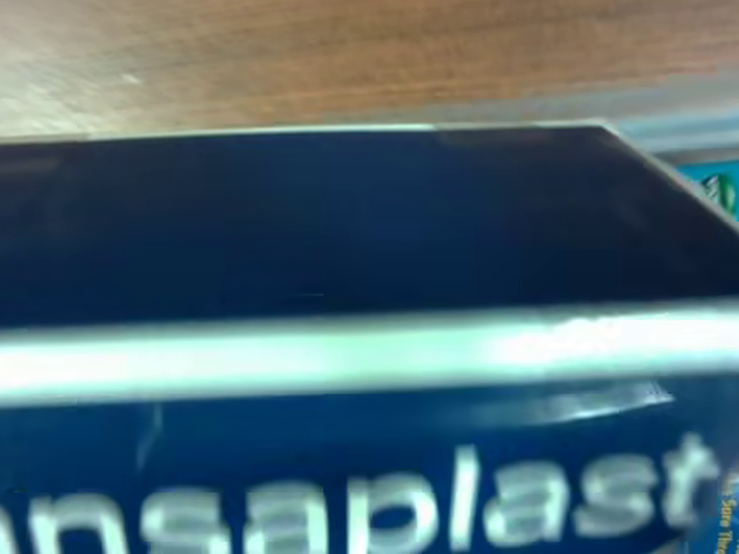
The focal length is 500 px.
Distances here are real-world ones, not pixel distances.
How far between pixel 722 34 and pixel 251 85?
0.468 ft

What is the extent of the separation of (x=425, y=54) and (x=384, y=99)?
1.8cm

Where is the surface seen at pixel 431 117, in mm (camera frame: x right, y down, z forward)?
(19, -50, 160)

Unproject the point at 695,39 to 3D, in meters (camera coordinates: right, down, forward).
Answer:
(0.096, -0.071, 0.158)

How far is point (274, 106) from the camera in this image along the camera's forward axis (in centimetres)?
15.9

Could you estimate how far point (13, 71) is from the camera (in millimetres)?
155

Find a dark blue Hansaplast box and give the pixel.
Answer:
[291,231]

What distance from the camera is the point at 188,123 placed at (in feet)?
0.523

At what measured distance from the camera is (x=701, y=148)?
16.0 cm

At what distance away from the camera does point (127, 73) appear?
0.513ft

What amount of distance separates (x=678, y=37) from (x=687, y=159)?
0.119ft

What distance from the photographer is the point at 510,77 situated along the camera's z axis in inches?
6.25

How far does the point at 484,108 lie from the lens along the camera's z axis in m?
0.160

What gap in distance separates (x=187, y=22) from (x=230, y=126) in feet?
0.117

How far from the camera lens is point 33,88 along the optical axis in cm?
15.6
